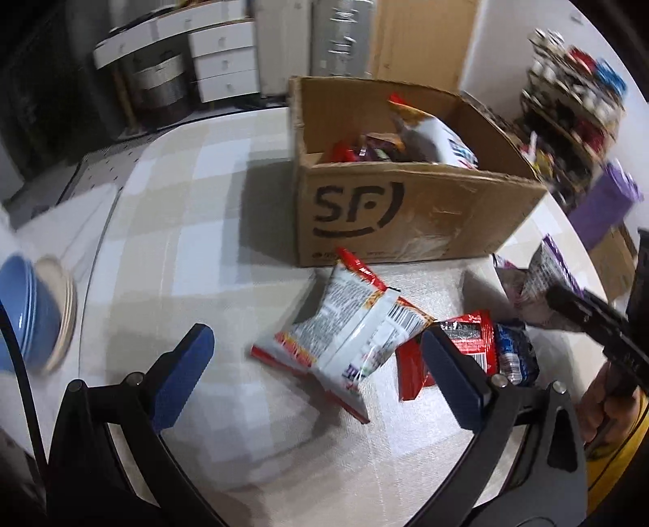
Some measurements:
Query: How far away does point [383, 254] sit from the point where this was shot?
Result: Roughly 0.22 m
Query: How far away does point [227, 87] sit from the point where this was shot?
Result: Roughly 1.39 m
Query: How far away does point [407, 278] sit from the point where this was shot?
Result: Roughly 0.23 m
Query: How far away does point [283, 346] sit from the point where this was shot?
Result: Roughly 0.15 m
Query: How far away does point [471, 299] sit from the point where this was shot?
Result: Roughly 0.21 m
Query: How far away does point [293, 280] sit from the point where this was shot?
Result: Roughly 0.22 m
